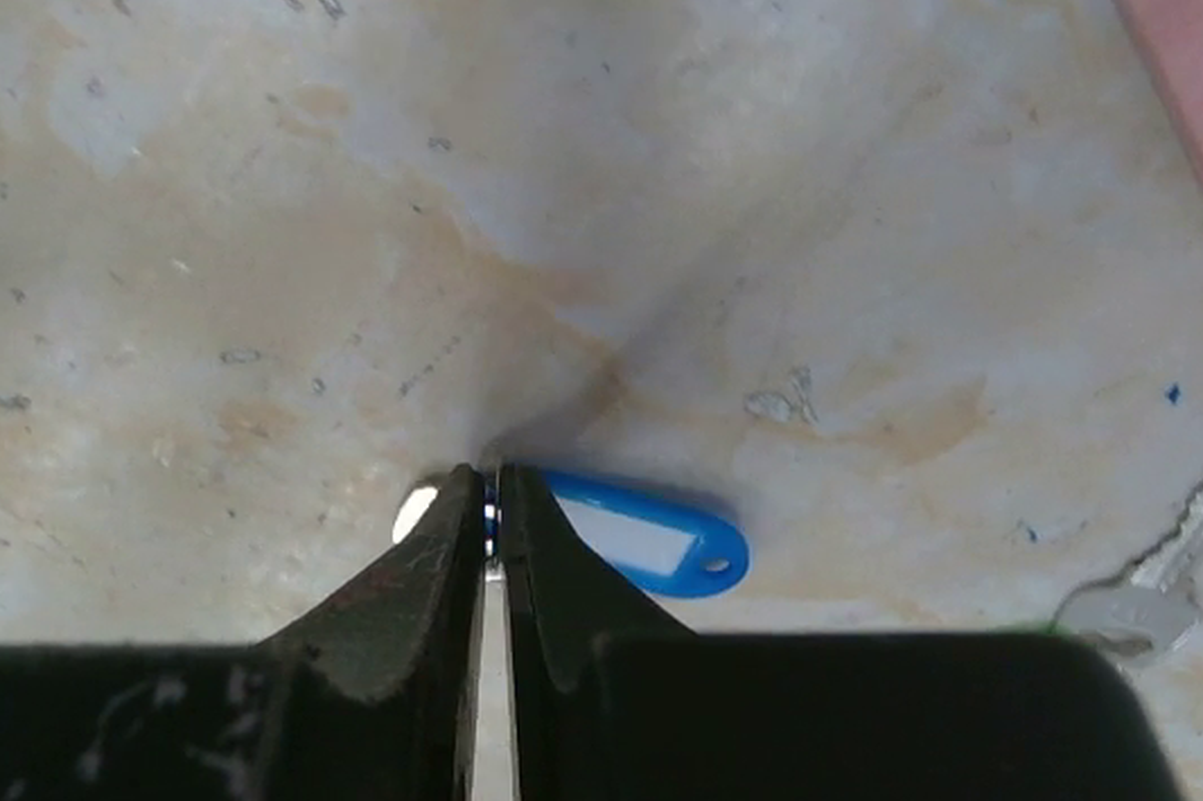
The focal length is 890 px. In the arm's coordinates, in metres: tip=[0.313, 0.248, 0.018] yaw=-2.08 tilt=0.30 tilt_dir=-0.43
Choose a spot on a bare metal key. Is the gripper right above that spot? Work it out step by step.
Bare metal key: pixel (1138, 614)
Where the gripper would land: (497, 464)
Gap right in the image ≈ 0.123 m
Gap up in the image ≈ -0.032 m
Image right, in the arm's axes = (cos(yaw), sin(yaw)) = (cos(-2.08), sin(-2.08)) = (-0.487, -0.873)
Image up, in the arm's axes = (-sin(yaw), cos(yaw)) = (0.873, -0.487)
Move = gap right × image right + gap up × image up = 0.123 × (-0.487, -0.873) + (-0.032) × (0.873, -0.487) = (-0.088, -0.092) m
New position = tip + move = (0.313, 0.248) + (-0.088, -0.092) = (0.225, 0.156) m
Length of the move = √((-0.088)² + (-0.092)²) = 0.127 m
Lined up (within 0.02 m)? 0.127 ≥ 0.02, so no
